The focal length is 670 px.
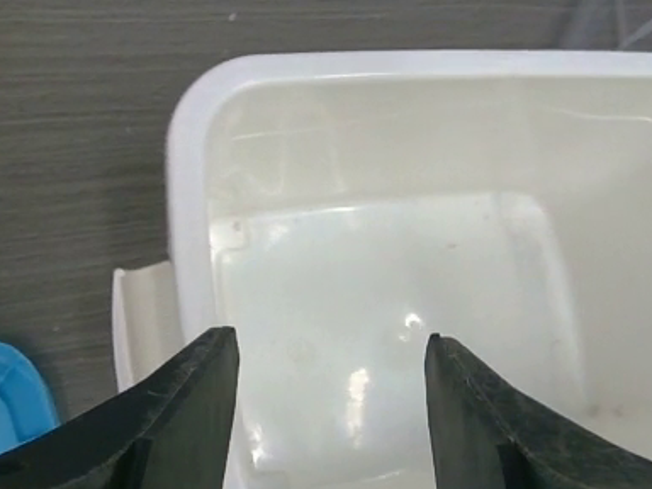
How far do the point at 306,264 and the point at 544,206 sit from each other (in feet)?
0.654

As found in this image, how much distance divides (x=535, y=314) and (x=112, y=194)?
311mm

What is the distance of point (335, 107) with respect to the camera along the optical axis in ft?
1.005

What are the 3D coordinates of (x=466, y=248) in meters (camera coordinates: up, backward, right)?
(-0.003, -0.487, 0.103)

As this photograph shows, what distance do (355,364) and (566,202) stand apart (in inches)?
7.91

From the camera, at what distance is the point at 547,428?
0.289 ft

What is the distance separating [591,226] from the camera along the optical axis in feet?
1.563

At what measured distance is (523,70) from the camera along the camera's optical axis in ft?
1.029

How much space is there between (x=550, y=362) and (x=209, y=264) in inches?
13.08

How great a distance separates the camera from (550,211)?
514 millimetres

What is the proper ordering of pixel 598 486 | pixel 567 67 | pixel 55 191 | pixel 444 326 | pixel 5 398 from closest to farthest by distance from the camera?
pixel 598 486 < pixel 567 67 < pixel 5 398 < pixel 55 191 < pixel 444 326

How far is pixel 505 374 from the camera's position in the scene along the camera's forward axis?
475mm

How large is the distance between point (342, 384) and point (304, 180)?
0.137 meters

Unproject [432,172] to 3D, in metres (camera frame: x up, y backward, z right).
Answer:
(0.047, -0.434, 0.069)

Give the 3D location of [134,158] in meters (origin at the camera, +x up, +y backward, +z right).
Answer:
(0.054, -0.428, -0.121)

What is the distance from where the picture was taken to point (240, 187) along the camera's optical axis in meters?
0.381

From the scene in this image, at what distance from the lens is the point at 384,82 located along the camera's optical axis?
0.959ft

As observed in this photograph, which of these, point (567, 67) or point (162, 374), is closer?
point (162, 374)

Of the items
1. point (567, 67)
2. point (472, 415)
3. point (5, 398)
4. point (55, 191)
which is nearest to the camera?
point (472, 415)

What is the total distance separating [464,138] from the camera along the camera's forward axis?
382mm

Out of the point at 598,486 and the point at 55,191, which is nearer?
the point at 598,486

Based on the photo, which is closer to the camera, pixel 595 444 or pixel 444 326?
pixel 595 444
